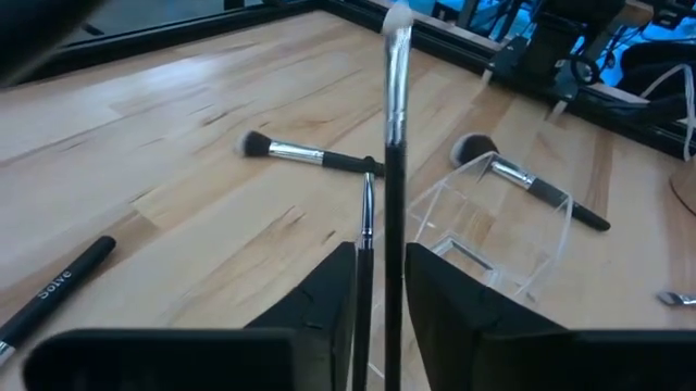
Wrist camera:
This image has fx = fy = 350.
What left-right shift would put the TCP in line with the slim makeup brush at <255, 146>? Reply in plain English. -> 4 inches left or so.
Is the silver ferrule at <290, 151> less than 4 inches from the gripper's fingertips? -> no
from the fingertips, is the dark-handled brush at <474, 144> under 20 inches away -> yes
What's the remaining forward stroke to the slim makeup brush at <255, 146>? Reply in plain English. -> 8 inches ahead.
